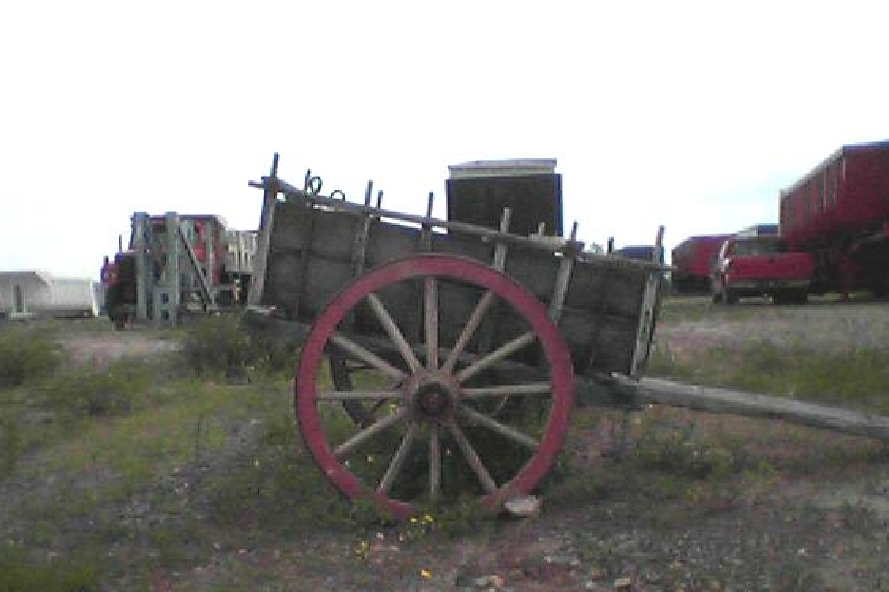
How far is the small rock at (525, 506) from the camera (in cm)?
576.0
